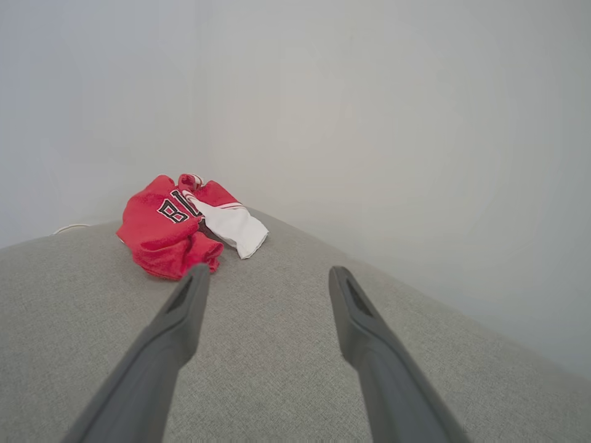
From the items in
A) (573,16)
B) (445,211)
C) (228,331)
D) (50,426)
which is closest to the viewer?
(50,426)

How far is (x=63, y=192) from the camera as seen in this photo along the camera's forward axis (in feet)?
2.77

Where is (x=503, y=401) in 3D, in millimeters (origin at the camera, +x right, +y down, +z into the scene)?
(180, 156, 273)

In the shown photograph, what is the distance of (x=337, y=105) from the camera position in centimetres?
63.2

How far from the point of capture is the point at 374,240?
0.67 m

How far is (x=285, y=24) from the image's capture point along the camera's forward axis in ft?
2.15

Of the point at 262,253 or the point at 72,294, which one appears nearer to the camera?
the point at 72,294

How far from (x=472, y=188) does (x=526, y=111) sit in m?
0.13

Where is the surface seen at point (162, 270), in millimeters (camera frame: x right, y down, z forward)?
(-147, 54, 322)

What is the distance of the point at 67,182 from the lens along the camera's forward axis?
83.9cm

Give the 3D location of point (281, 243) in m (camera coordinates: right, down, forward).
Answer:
(-0.022, 0.033, 0.463)

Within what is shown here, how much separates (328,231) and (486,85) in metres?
0.40

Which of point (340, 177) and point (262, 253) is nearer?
point (262, 253)

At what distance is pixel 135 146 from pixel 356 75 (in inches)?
27.91

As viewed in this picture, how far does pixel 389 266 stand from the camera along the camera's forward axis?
65.5 centimetres

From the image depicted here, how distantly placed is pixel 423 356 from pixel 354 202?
407 mm

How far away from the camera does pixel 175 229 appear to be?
34.4 centimetres

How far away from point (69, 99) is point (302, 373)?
0.93m

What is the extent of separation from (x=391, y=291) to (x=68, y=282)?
388 millimetres

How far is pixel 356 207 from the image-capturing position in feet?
2.20

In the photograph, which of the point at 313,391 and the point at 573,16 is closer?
the point at 313,391

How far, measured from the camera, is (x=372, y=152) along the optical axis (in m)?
0.62

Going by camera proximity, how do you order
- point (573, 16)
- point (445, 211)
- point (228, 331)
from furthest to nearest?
point (445, 211)
point (573, 16)
point (228, 331)
